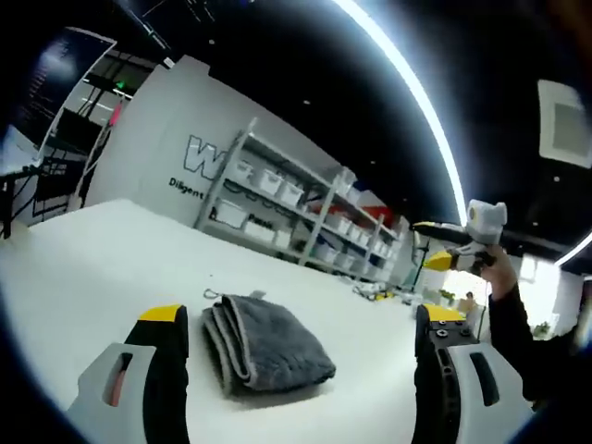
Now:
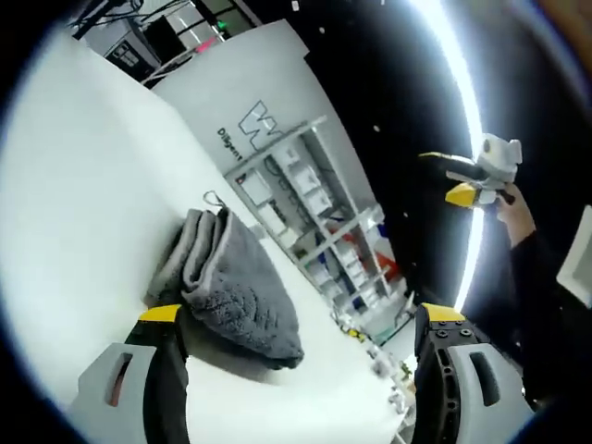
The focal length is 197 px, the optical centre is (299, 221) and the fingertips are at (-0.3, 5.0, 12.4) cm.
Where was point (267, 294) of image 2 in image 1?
[291, 346]
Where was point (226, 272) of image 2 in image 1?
[259, 354]
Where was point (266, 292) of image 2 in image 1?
[290, 345]
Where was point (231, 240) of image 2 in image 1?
[246, 325]
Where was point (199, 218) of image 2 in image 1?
[214, 320]
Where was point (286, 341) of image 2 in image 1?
[318, 366]
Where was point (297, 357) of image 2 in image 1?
[331, 371]
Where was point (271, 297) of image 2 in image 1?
[295, 346]
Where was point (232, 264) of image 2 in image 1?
[259, 344]
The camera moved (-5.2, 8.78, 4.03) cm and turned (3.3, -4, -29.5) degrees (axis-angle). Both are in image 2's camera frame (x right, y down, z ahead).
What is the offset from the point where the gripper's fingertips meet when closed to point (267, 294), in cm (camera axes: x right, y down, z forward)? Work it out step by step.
In image 1: (291, 346)
Lens distortion: too large to triangulate
Estimated depth: about 18.3 cm
Right of the camera: about -3.1 cm
Down from the camera: about 7.2 cm
Offset = (right, down, depth) - fingertips = (-3.1, 7.2, 18.3) - (-0.3, 5.0, 12.4) = (-2.8, 2.2, 5.9) cm
Between the fingers? no
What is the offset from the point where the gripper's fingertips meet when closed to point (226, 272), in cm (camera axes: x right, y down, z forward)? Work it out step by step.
In image 1: (259, 354)
Lens distortion: too large to triangulate
Estimated depth: about 15.1 cm
Right of the camera: about -6.0 cm
Down from the camera: about 4.3 cm
Offset = (right, down, depth) - fingertips = (-6.0, 4.3, 15.1) - (-0.3, 5.0, 12.4) = (-5.7, -0.7, 2.7) cm
Between the fingers? no
